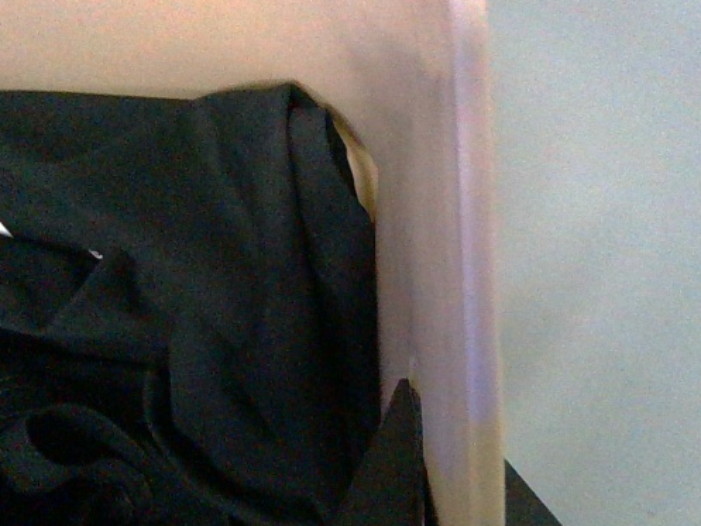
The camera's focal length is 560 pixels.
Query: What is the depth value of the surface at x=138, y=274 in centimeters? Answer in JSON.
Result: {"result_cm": 20.0}
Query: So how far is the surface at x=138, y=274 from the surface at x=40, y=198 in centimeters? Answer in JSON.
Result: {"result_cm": 4.8}
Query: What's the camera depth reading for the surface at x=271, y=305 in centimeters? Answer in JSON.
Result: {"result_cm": 19.3}
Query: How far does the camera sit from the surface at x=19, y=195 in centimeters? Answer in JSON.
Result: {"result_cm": 20.7}
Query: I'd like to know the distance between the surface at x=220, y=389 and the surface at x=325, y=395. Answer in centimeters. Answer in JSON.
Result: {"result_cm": 3.6}
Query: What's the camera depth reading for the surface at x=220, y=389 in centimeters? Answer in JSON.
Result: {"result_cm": 19.2}
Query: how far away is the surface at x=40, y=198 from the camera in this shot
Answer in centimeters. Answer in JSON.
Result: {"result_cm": 20.5}
